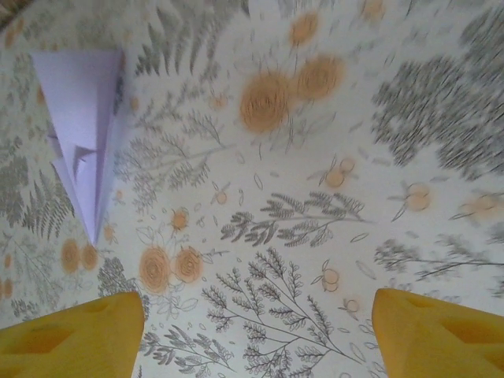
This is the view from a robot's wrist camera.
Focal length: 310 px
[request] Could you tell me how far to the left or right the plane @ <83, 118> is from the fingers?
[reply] It comes to 6.8in to the left.
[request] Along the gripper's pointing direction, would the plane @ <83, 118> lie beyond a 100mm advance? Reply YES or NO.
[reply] YES
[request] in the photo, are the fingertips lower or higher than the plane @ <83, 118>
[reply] In the photo, the fingertips appear lower than the plane @ <83, 118>.
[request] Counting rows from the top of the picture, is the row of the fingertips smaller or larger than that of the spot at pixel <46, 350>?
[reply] The row number is smaller for the fingertips.
